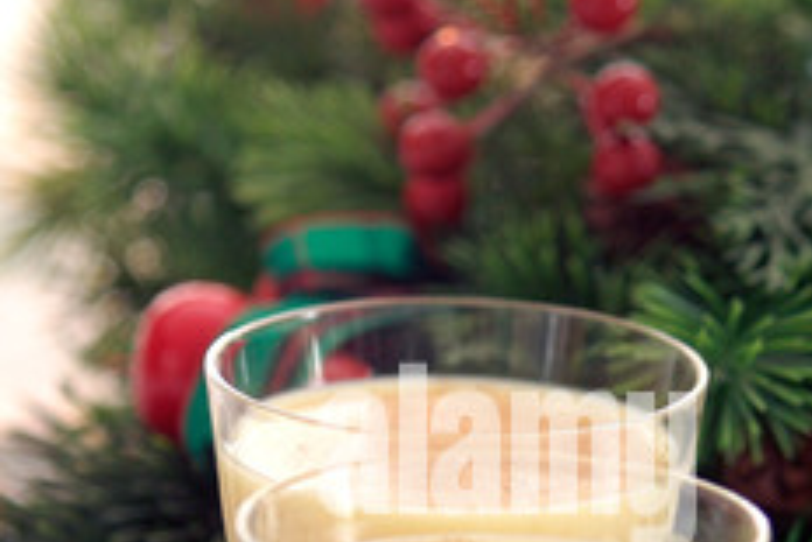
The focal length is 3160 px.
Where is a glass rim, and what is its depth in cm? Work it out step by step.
Pixel: (481, 526)
Edge pixels: (236, 526), (768, 533)
Size in the image = √((768 - 236)² + (533 - 526)²) = 532 px
Physical size ≈ 8.3 cm
Distance = focal length × physical size / size in the image = 3160 × 8.3 / 532 = 49.3 cm
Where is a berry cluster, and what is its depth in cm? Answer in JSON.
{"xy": [502, 47], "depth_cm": 67.7}
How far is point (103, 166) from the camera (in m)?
0.77
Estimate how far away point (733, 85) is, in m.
0.67
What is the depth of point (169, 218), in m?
0.77
